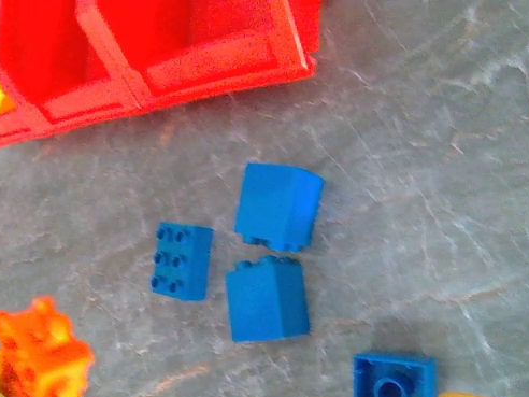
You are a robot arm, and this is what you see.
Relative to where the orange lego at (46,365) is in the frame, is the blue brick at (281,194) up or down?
up
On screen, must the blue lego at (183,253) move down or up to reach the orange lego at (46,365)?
down
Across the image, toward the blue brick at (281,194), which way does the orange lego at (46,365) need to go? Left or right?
right
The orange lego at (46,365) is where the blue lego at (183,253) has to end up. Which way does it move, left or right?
left
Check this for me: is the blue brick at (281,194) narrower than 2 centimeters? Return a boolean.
false
